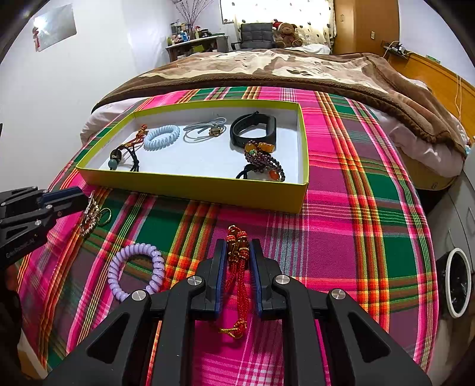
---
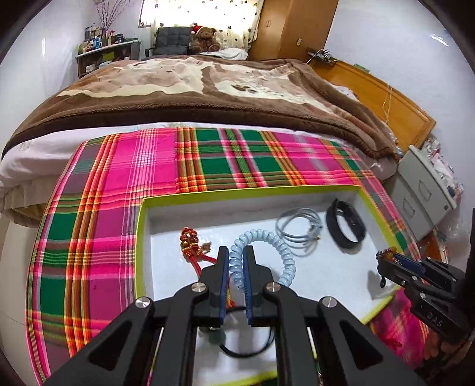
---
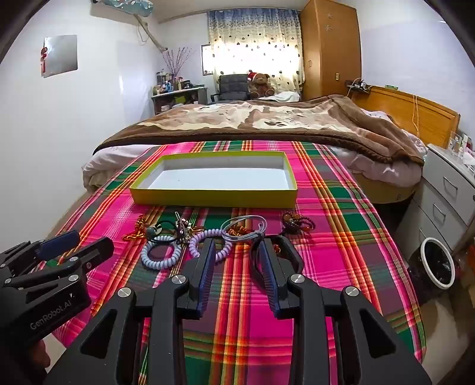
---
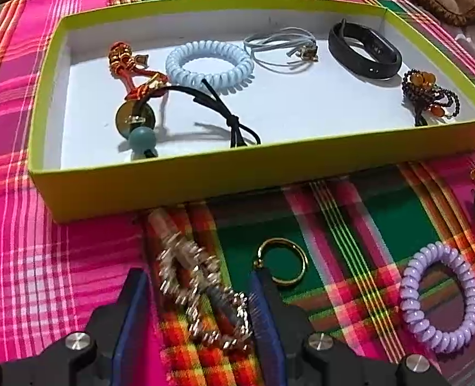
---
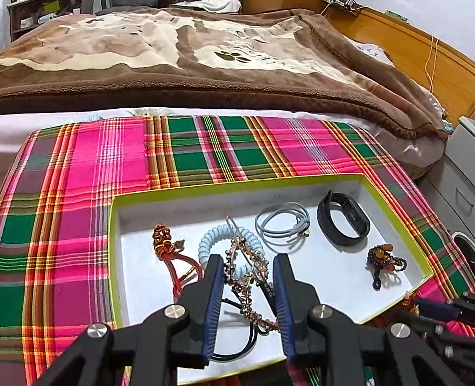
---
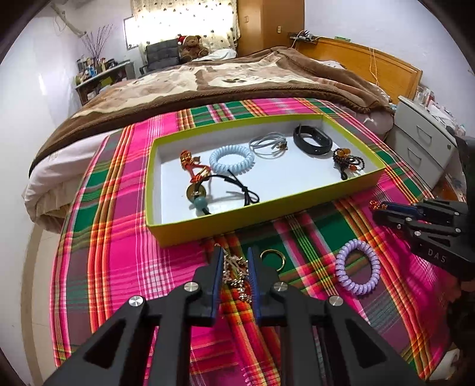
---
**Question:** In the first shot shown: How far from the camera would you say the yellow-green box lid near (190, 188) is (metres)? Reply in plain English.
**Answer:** It's about 0.144 meters away.

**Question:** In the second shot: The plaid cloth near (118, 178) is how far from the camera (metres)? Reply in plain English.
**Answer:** About 0.189 meters.

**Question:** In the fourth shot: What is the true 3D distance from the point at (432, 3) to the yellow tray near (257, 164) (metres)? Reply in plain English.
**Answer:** Just about 0.712 meters.

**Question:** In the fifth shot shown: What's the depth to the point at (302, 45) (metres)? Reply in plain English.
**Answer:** That's 1.244 meters.

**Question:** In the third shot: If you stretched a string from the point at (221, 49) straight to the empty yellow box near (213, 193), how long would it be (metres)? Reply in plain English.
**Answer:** Best guess: 2.851 meters.

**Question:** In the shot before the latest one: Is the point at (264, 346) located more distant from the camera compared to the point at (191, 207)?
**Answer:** no

